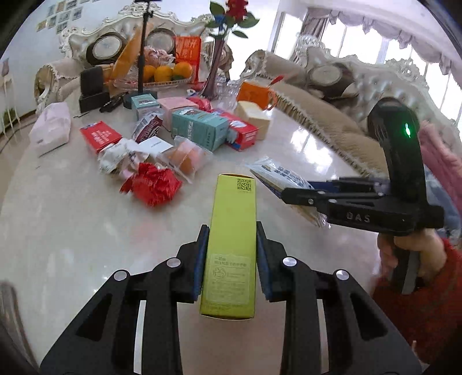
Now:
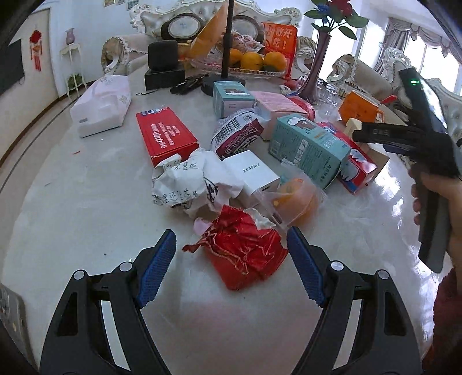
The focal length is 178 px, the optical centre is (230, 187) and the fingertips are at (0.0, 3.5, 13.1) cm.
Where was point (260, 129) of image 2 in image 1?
[160, 121]
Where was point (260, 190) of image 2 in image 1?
[160, 153]
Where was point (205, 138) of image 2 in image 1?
[128, 135]
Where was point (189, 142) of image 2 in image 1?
[117, 137]
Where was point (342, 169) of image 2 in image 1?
[227, 136]
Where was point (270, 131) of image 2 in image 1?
[171, 123]
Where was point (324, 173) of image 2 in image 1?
[207, 139]
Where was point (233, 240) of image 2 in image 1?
[145, 177]
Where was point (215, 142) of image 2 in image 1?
[134, 136]
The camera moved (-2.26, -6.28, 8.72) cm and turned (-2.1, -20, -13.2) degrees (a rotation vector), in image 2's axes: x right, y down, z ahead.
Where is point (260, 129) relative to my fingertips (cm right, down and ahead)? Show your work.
Same point in image 1: (160, 121)
Lens distortion: too large to triangulate
Depth ≈ 16.8 cm
Right of the camera ≈ 2.9 cm
Down from the camera ≈ -5.7 cm
From the fingertips = (right, down, depth) − fingertips = (2.9, -5.7, 16.8) − (0.0, 3.5, 13.1) = (2.9, -9.2, 3.7) cm
Between the fingers? no
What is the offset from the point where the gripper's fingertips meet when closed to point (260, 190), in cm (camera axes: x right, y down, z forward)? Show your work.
Same point in image 1: (160, 153)
Lens distortion: too large to triangulate
Depth ≈ 13.6 cm
Right of the camera = (x − centre x) × depth / focal length = (260 − 230) × 13.6 / 178 = 2.3 cm
Down from the camera = (y − centre y) × depth / focal length = (190 − 187) × 13.6 / 178 = 0.2 cm
From the fingertips = (right, down, depth) − fingertips = (2.3, 0.2, 13.6) − (0.0, 3.5, 13.1) = (2.3, -3.3, 0.5) cm
Between the fingers? no
